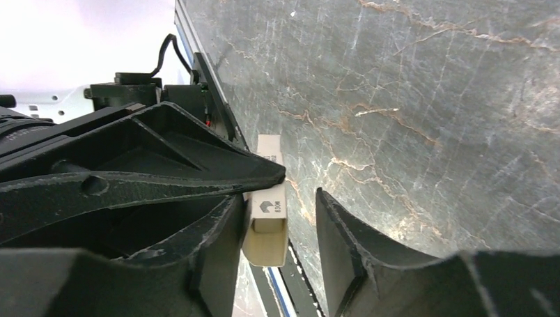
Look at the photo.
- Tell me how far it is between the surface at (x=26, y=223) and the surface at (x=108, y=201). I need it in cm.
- 2.7 cm
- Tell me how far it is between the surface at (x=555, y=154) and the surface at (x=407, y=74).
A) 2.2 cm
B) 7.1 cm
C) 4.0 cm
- B
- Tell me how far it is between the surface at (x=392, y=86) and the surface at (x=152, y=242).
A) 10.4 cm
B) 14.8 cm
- B
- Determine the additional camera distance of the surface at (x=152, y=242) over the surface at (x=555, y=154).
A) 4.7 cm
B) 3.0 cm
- A
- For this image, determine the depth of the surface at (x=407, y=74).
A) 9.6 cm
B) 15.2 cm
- B
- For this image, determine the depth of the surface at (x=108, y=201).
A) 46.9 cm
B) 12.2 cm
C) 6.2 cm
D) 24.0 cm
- B
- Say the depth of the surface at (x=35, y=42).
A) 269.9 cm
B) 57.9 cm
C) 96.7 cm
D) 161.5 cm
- B
